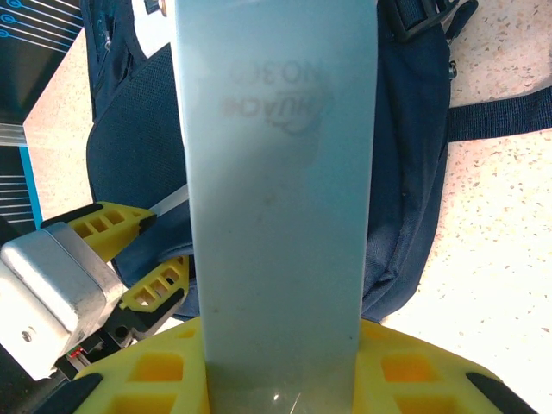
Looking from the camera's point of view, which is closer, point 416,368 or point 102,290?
point 416,368

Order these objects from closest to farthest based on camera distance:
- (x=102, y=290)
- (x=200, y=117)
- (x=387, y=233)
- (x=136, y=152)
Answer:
(x=200, y=117) < (x=102, y=290) < (x=387, y=233) < (x=136, y=152)

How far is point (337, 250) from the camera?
0.209 feet

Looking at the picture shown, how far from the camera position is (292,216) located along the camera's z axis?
6.2 centimetres

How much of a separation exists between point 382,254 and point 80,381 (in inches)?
6.53

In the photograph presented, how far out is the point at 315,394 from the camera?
7.2cm

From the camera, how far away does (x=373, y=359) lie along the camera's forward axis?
6.8 centimetres

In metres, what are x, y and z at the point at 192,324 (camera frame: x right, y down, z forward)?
(-0.021, 0.029, 0.084)

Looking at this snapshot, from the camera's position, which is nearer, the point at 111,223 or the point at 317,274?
the point at 317,274

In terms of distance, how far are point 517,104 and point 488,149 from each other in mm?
31

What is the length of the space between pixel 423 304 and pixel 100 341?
223 mm

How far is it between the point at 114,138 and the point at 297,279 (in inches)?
10.00

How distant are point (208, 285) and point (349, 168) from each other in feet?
0.11

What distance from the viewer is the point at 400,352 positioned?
0.07 meters

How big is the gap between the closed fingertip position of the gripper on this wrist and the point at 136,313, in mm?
128

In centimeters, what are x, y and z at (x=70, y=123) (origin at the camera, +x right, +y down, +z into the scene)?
(-38.2, -16.0, 61.8)

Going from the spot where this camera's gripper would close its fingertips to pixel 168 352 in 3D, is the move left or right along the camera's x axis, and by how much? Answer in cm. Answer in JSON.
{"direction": "left", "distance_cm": 2.5}

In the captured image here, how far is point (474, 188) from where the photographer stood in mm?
232

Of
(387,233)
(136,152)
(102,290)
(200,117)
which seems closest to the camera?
(200,117)

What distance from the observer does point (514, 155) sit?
0.714 ft

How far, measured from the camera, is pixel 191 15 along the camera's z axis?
5.2 centimetres

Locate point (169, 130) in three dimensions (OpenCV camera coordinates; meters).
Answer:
(-0.075, -0.056, 0.235)

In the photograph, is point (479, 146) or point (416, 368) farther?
point (479, 146)

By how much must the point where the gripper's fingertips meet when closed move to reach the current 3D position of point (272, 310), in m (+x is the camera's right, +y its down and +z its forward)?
(-0.002, -0.015, -0.027)

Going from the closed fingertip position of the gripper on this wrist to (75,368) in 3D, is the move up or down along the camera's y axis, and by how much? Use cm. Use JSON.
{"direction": "down", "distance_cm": 4.7}

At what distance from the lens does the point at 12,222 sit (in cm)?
76.9

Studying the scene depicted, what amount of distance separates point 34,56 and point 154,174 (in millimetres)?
571
